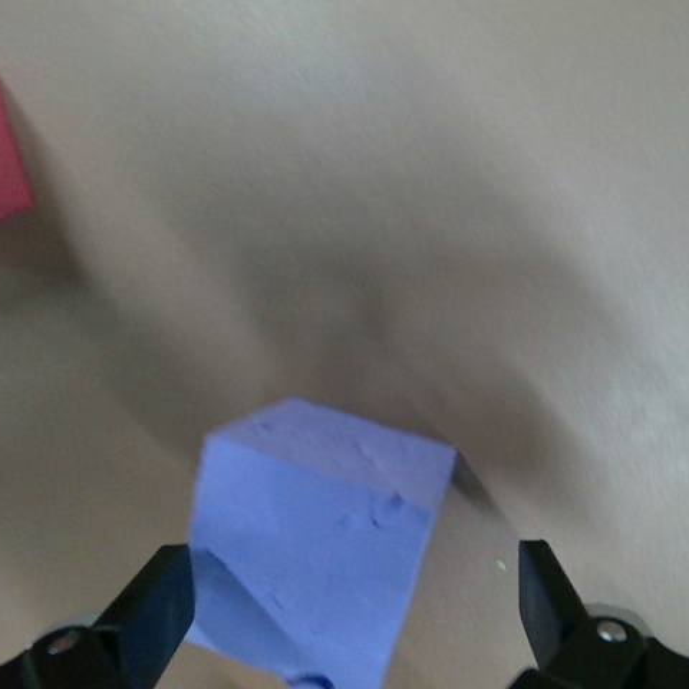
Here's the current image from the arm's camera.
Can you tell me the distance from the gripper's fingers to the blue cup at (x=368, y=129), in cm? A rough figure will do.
Blue cup not found
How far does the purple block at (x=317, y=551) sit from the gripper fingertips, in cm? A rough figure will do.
Roughly 3 cm
